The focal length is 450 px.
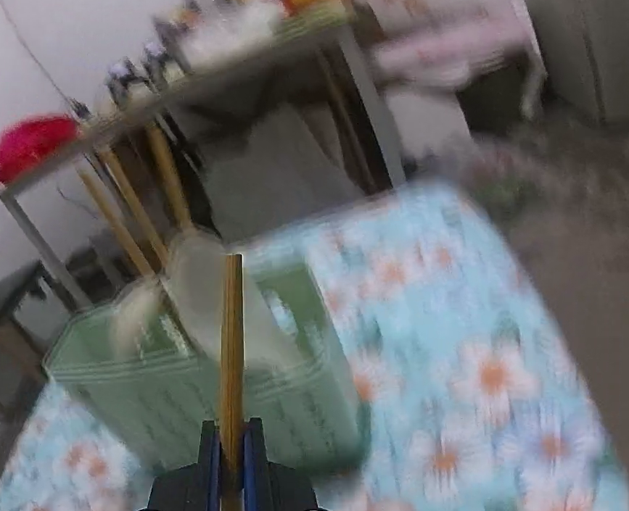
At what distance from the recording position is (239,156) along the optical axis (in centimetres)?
147.4

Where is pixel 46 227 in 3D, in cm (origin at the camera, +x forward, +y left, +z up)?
(187.1, 127.1, 17.7)

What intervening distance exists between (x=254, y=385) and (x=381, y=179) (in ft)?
5.306

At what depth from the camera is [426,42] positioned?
1653 mm

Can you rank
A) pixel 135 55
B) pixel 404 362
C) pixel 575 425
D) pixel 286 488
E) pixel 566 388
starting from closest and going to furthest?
pixel 286 488 → pixel 575 425 → pixel 566 388 → pixel 404 362 → pixel 135 55

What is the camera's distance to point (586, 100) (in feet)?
5.093

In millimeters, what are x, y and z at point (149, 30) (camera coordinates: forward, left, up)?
(1962, 773, 1180)

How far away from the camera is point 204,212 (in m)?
1.468

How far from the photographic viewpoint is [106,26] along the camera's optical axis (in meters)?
1.946

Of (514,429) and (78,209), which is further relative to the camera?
(78,209)

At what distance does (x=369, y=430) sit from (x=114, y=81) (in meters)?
1.478

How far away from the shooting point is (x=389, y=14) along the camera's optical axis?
1737 millimetres

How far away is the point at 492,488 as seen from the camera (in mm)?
226

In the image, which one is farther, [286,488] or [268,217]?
[268,217]

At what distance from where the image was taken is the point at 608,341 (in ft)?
2.685

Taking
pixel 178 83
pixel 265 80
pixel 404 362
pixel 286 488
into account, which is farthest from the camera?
pixel 265 80

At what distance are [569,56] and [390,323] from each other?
1.816 metres

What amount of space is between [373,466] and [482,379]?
97 millimetres

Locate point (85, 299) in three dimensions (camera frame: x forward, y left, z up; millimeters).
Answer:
(1376, 774, -135)

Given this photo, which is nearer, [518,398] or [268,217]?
[518,398]

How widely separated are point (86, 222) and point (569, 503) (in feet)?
7.838

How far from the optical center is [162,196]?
135.6 cm

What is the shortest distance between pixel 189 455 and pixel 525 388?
0.773ft
